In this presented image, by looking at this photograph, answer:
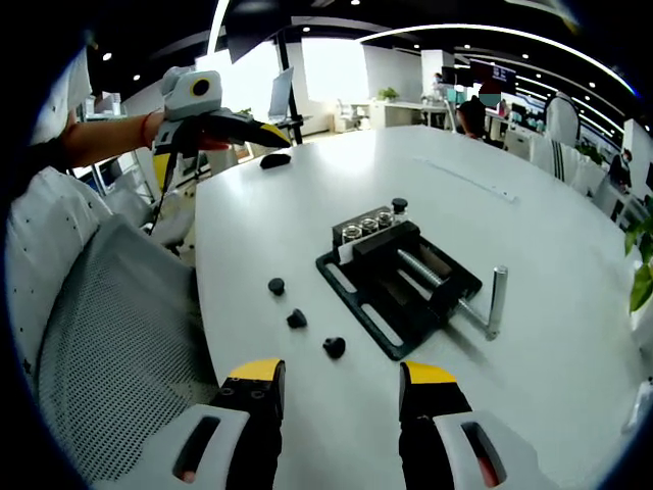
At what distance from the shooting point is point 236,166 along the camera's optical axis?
0.668m

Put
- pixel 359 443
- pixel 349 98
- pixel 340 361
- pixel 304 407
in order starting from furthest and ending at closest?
pixel 349 98 → pixel 340 361 → pixel 304 407 → pixel 359 443

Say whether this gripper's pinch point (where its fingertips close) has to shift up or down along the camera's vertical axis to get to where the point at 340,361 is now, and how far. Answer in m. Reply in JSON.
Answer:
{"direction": "down", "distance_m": 0.026}

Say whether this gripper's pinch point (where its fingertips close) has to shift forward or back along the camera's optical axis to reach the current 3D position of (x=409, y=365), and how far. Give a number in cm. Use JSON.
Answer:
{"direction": "back", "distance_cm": 3.3}

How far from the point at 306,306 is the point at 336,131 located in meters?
4.996

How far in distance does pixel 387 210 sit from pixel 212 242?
288 millimetres

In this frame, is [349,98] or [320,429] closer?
[320,429]

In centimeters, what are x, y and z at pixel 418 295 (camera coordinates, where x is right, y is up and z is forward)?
(7.8, -3.3, 19.5)

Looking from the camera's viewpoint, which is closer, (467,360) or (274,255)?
(467,360)

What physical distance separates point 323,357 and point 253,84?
14.811ft

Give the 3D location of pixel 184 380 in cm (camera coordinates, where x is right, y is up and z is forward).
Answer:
(-14.7, -11.5, 14.6)

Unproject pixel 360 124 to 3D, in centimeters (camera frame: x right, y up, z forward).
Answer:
(50.3, 292.7, 394.2)

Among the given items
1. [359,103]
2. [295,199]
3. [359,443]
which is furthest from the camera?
[359,103]

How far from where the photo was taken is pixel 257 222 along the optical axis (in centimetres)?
35.8

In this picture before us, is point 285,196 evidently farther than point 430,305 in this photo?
Yes

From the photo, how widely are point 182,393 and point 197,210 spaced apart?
1.454 feet

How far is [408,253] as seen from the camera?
212mm

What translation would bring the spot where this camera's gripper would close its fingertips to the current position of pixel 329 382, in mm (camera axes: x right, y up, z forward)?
(-11, -40, 37)

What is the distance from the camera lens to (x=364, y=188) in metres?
0.406

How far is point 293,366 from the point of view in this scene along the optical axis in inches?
6.85

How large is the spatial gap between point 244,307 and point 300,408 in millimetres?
130

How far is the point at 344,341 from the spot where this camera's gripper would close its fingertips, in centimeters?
5.4

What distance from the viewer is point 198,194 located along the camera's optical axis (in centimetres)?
53.2

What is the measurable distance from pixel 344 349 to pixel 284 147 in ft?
0.782

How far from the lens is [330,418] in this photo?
139mm

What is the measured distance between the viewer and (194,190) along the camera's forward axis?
284.0 cm

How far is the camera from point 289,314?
21.6 centimetres
